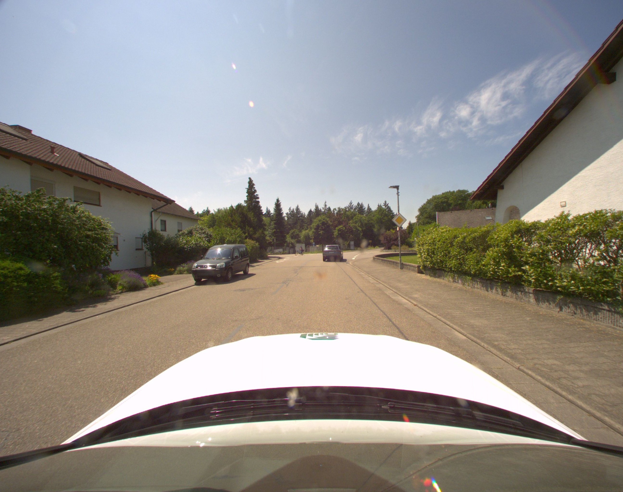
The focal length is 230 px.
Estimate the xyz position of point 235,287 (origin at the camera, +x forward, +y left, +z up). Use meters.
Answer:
(9.07, 3.13, -1.66)

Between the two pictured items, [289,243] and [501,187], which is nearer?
[501,187]

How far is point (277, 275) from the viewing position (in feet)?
41.4

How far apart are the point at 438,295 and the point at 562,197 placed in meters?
6.30

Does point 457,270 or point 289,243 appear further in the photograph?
point 289,243

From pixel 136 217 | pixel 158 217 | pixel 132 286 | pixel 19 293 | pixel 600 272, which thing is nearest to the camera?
pixel 600 272

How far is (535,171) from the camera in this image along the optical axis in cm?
922

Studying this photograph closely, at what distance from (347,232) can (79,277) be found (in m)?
63.3

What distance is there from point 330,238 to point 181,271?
48099 millimetres

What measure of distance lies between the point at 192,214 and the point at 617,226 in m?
37.8

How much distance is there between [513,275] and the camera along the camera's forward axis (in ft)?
19.2

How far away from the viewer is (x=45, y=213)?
694 cm

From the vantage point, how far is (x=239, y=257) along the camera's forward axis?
40.8 ft

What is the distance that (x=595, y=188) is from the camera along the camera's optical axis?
7226 millimetres

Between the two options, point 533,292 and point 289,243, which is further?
point 289,243

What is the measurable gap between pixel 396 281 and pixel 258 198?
3043 centimetres

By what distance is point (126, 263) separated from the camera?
50.9 ft

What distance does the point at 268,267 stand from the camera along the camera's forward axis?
58.4 ft

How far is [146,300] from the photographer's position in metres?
7.37

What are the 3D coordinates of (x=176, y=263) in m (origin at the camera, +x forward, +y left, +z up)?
(17.02, 10.22, -1.38)

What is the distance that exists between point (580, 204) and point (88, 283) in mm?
16938

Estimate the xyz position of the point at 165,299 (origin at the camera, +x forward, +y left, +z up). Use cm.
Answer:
(754, 487, -174)

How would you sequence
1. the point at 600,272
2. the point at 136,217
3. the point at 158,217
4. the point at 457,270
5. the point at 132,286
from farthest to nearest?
the point at 158,217 > the point at 136,217 > the point at 132,286 > the point at 457,270 > the point at 600,272
